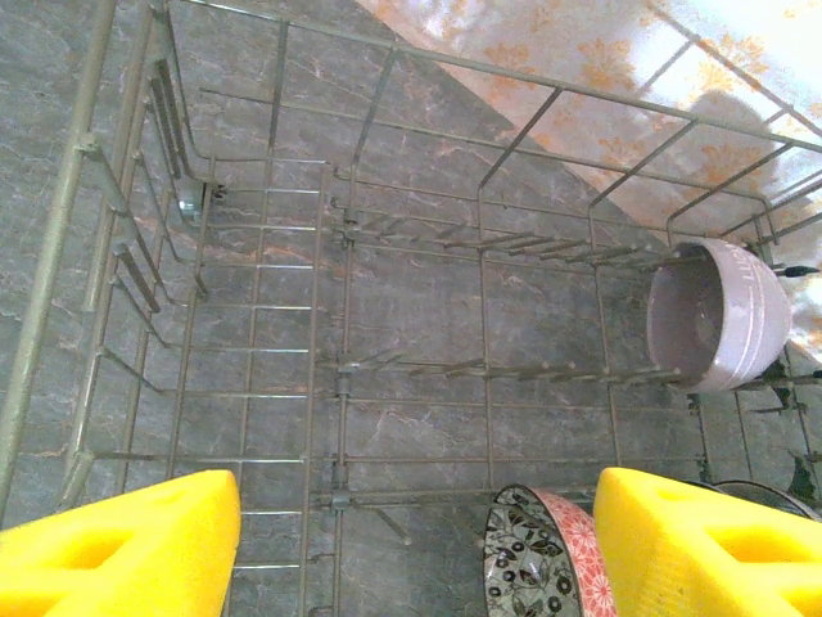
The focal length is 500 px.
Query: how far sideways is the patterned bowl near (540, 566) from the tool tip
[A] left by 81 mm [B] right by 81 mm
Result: [B] right by 81 mm
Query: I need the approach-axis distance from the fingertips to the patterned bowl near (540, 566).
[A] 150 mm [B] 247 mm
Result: [A] 150 mm
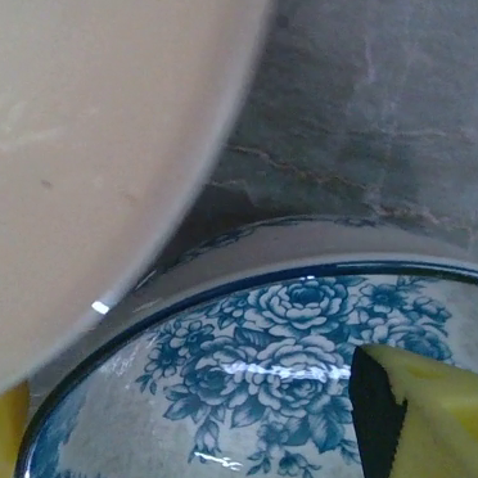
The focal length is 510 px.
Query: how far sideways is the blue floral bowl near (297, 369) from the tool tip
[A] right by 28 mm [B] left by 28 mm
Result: [A] right by 28 mm
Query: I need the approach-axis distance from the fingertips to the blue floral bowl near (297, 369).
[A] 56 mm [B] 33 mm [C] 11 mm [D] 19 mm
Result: [B] 33 mm
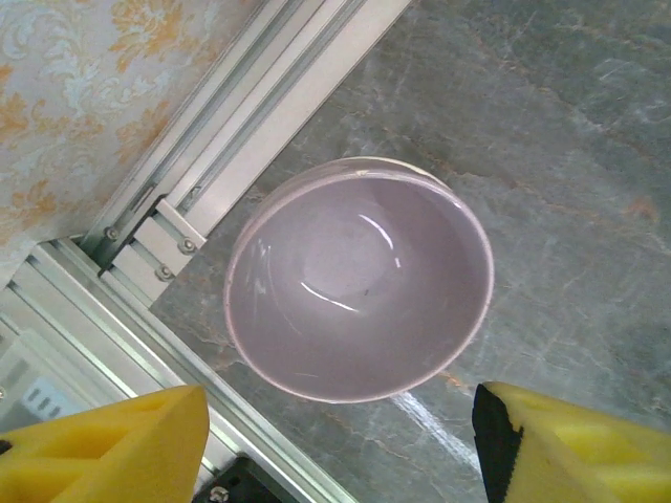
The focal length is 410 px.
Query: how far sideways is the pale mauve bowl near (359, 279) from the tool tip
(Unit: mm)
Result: right by 13 mm
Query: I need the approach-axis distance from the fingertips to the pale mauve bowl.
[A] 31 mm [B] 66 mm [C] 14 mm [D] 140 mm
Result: [D] 140 mm
